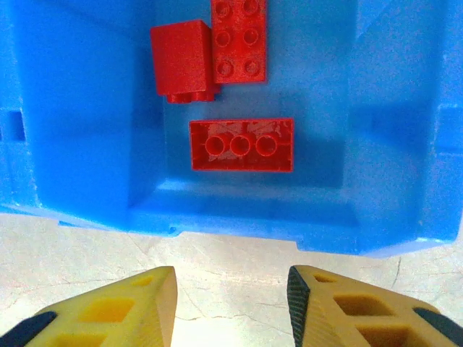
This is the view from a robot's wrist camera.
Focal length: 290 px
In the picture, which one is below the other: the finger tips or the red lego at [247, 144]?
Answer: The finger tips appear below the red lego at [247, 144] in the picture.
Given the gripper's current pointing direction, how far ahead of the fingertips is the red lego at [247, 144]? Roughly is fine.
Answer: Depth-wise, along the approach, the red lego at [247, 144] lies in front of the fingers by 10 centimeters.
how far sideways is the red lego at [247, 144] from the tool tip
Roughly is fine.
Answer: For the fingers to line up with the red lego at [247, 144], the hand should shift 1 centimeter to the right.
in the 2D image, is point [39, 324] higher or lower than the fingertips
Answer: Point [39, 324] is lower in the 2D image.
